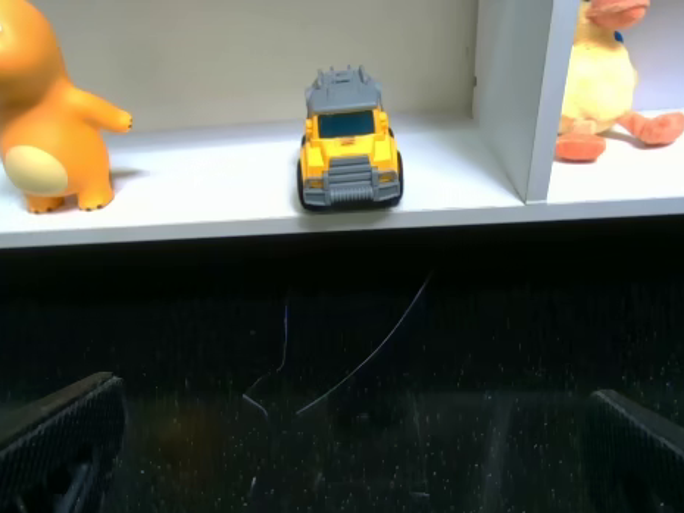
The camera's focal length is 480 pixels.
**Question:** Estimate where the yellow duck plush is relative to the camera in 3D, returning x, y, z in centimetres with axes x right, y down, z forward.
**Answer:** (18.4, -13.0, 31.9)

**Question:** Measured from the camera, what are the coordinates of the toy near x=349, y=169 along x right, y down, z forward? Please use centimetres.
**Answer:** (1.2, -5.3, 26.5)

